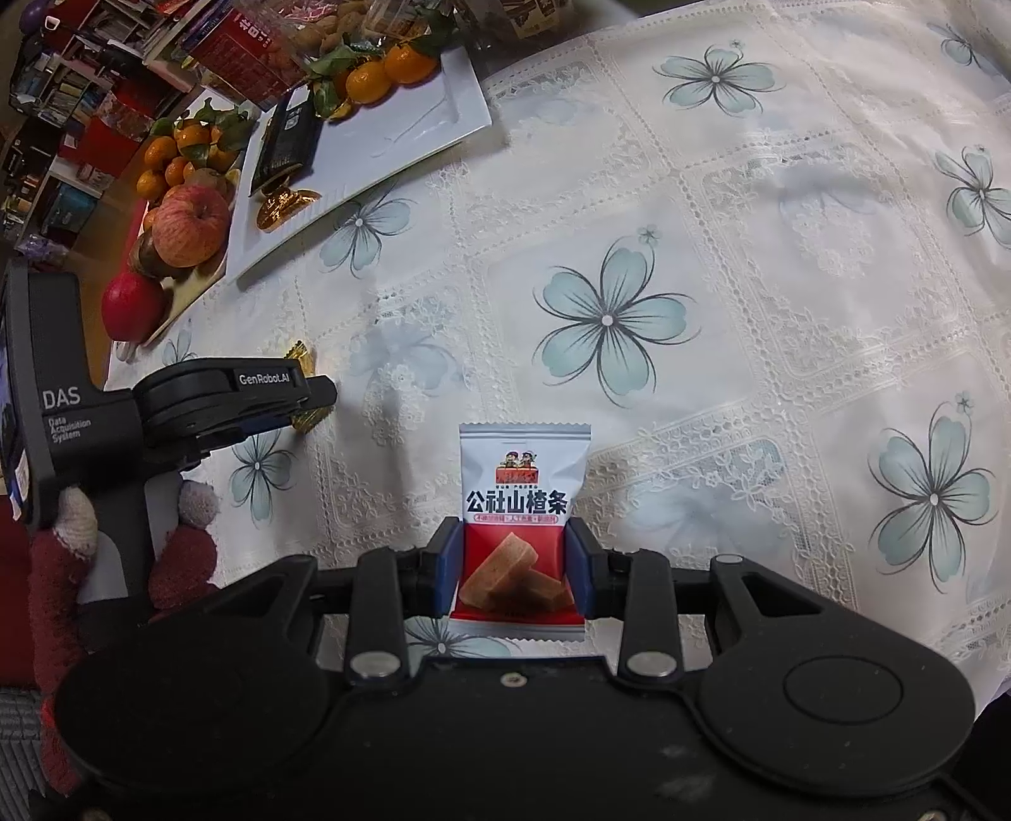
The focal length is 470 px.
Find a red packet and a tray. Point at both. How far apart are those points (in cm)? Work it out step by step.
Red packet: at (521, 474), depth: about 14.8 cm
Tray: at (363, 149), depth: about 31.0 cm
Offset across the image: about 25.4 cm
Depth offset = 31.0 - 14.8 = 16.2 cm
Total distance = sqrt(offset across the image^2 + depth offset^2) = sqrt(25.4^2 + 16.2^2) = 30.1 cm
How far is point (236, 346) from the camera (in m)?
0.325
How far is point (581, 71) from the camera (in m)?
0.252
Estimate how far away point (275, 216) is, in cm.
32.4
